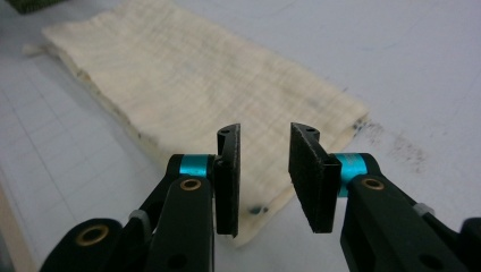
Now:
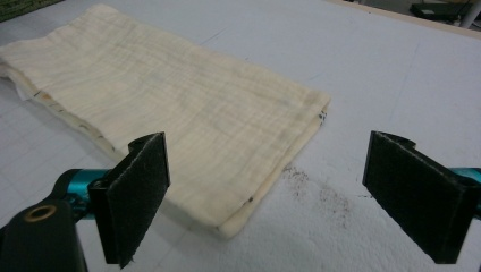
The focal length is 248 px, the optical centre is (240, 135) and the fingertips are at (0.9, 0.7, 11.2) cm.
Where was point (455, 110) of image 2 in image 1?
out of view
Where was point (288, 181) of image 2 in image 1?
[364, 131]
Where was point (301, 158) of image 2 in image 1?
[374, 112]
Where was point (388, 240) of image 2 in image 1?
[462, 188]
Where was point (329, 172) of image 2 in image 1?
[404, 127]
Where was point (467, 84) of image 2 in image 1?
out of view
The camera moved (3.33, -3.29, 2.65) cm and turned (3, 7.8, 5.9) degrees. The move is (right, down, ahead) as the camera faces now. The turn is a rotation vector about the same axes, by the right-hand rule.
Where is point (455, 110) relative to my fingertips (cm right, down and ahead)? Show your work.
Match in image 1: out of view, so can't triangulate
Depth by eye ~ 20.9 cm
Right of the camera ~ 18.4 cm
Down from the camera ~ -2.2 cm
Offset = (right, down, depth) - fingertips = (18.4, -2.2, 20.9) - (0.9, 0.7, 11.2) = (17.5, -2.9, 9.7) cm
Would the fingertips close on that exact spot? no
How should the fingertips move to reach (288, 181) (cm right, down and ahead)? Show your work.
Match in image 1: (364, 131)
Lens distortion: small
Corrected for the turn = (364, 131) rotated by (-3, -7.8, -5.9) degrees = (324, 134)
Disparity in y = 134 - 181 = -47 px
Pixels from centre = 134 - 135 = -1 px
Depth = (focal length * move down - pixels from centre * move ahead) / disparity = (248 * (-3.29) - (-1) * 2.65) / (-47) = (-815.92 - (-2.65)) / (-47) = -813.27 / (-47) = 17.3 cm
Right of the camera = (x - centre x) * depth / focal length = (288 - 240) * 17.3 / 248 = 3.3 cm
Down from the camera = (y - centre y) * depth / focal length = (181 - 135) * 17.3 / 248 = 3.2 cm
Offset = (right, down, depth) - fingertips = (3.3, 3.2, 17.3) - (0.9, 0.7, 11.2) = (2.4, 2.5, 6.1) cm
Would the fingertips close on that exact spot? no
